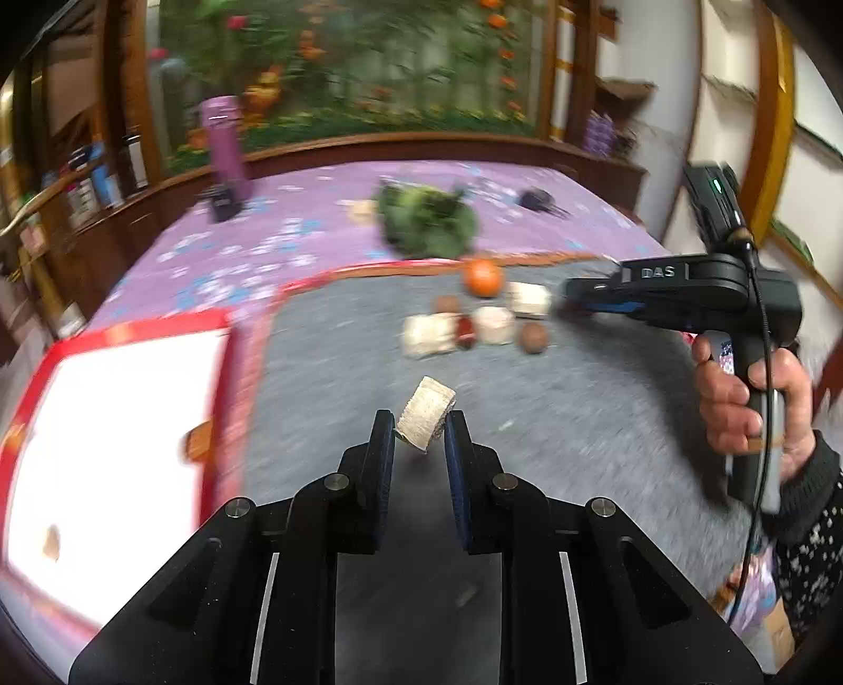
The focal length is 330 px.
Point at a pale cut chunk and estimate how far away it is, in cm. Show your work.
Location: (425, 420)
Endpoints: (408, 443), (441, 383)
Size in pixels = √((441 − 408)² + (443 − 383)²) = 68 px
Physical size ≈ 2.5 cm
Distance from the camera = focal length × physical size ÷ size in pixels = 330 × 2.5 ÷ 68 = 12.1 cm
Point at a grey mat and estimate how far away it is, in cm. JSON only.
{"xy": [554, 401], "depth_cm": 20.6}
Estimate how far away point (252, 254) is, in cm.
36.5
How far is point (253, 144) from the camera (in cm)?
104.6
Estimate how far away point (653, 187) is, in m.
1.220
